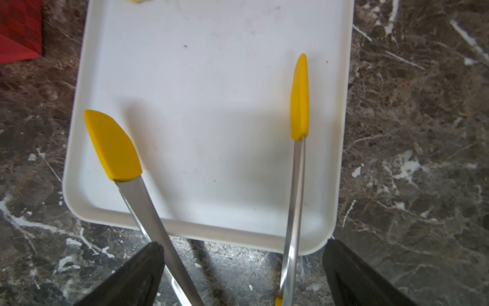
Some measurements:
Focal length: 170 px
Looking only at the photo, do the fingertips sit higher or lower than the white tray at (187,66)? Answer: Lower.
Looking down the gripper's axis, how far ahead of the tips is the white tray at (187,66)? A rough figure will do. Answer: 136 millimetres.
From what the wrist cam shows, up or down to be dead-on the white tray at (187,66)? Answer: Up.
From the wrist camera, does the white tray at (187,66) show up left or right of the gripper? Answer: Left.
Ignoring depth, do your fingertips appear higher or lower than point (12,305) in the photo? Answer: Higher.
